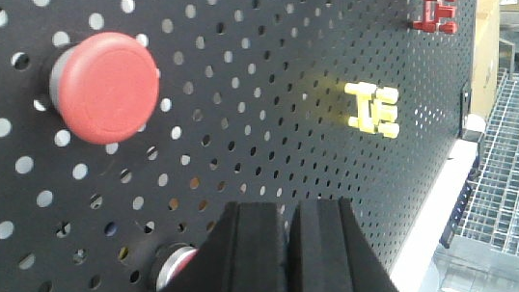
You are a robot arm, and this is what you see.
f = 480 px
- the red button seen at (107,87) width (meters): 0.042
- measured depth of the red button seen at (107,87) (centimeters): 18.0
